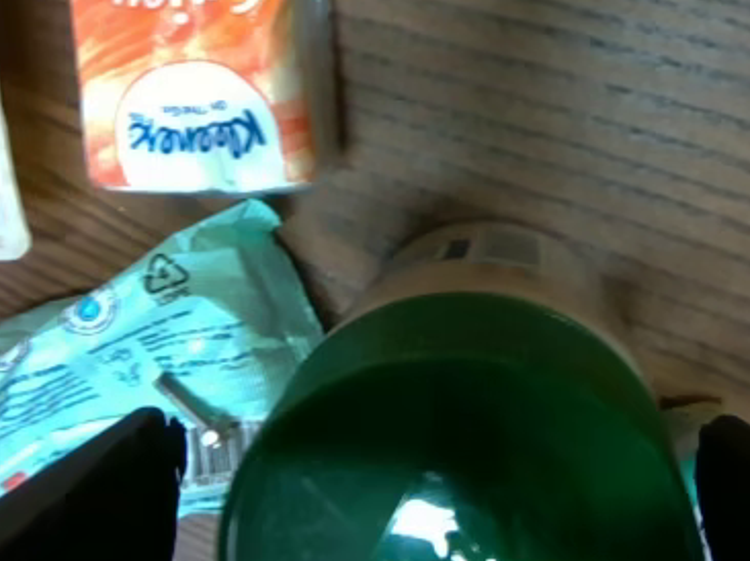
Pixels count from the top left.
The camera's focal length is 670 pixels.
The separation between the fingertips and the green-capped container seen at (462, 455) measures 0.017m.
